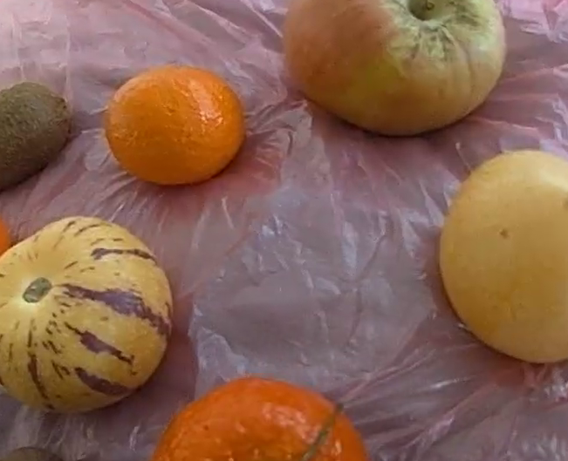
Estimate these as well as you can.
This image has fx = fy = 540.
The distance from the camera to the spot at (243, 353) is 13.2cm.
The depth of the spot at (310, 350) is 13.0cm.
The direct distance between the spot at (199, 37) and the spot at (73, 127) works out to 6.2cm.
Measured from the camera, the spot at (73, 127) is 20.1cm away.
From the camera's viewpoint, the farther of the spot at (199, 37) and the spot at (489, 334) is the spot at (199, 37).
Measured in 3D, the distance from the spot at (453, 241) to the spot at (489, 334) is 2.4cm.
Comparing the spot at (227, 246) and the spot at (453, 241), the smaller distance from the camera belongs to the spot at (453, 241).
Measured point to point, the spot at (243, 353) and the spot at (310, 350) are 1.7cm apart.
